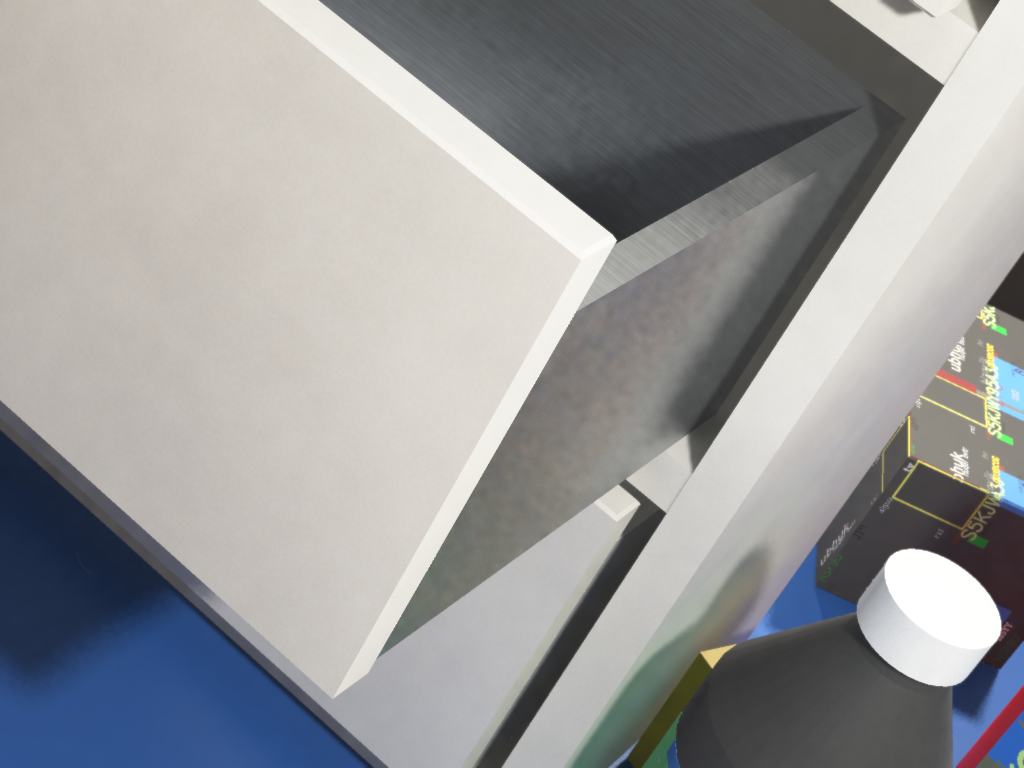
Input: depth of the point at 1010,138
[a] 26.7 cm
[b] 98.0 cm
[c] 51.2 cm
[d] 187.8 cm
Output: c
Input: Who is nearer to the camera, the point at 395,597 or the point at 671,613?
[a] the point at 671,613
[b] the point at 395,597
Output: b
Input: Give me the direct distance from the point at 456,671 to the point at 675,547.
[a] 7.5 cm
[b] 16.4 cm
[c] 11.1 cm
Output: a
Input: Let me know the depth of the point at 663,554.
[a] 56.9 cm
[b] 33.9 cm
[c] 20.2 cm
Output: a
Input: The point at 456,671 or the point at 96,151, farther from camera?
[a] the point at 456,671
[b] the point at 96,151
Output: a
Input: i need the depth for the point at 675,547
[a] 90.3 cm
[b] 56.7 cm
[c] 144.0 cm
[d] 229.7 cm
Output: b
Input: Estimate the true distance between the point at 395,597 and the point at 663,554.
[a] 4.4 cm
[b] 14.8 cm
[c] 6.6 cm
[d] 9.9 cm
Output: b
